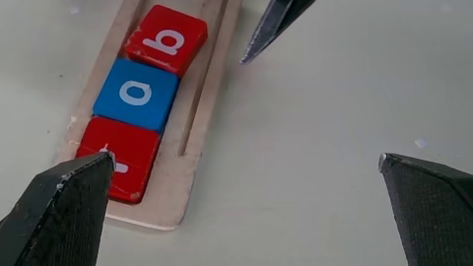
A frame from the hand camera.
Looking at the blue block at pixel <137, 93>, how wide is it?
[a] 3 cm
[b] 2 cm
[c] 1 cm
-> a
